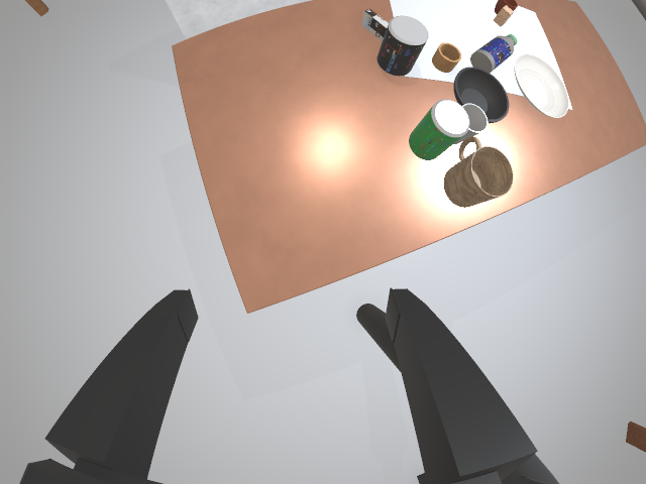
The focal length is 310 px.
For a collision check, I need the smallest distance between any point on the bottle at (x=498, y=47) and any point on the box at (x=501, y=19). 5.8 centimeters.
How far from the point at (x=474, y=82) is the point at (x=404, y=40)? 20.6 centimeters.
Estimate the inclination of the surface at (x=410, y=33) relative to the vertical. 90 degrees.
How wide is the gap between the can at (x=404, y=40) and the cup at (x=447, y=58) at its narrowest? 4.9 centimeters.
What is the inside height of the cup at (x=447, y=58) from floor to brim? 3.8 centimeters.
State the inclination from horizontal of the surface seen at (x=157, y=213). 0 degrees.
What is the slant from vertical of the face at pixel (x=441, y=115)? 89 degrees.
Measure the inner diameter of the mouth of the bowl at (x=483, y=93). 11.8 centimeters.
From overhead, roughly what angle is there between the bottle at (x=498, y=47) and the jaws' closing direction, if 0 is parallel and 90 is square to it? 42 degrees.
